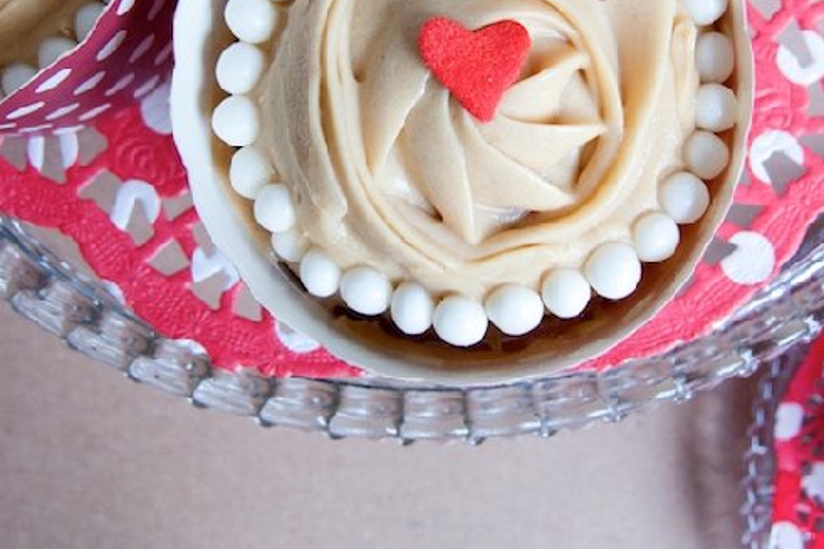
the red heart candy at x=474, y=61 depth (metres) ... 0.241
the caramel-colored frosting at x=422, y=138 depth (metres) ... 0.249
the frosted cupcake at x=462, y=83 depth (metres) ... 0.242
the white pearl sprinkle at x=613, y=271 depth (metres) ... 0.250
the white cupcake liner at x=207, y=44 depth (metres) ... 0.262
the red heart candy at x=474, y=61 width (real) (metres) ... 0.013
